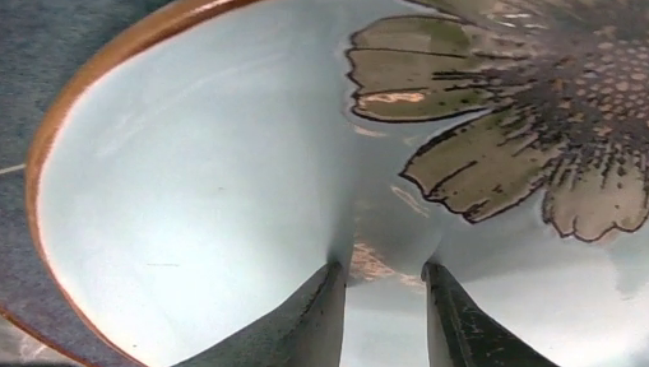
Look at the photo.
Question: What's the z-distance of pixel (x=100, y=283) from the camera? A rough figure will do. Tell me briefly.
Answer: About 15 cm from the camera.

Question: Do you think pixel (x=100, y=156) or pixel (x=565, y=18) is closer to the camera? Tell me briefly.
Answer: Pixel (x=565, y=18), it seems.

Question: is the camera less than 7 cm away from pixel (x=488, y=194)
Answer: No

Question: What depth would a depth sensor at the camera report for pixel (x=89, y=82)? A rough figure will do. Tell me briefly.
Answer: About 10 cm from the camera.

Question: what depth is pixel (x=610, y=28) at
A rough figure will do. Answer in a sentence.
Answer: That's 8 cm.

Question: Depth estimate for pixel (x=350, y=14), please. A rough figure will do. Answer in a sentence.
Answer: I'd estimate 9 cm.

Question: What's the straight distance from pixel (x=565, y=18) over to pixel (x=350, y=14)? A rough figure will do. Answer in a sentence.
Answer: They're about 3 cm apart.

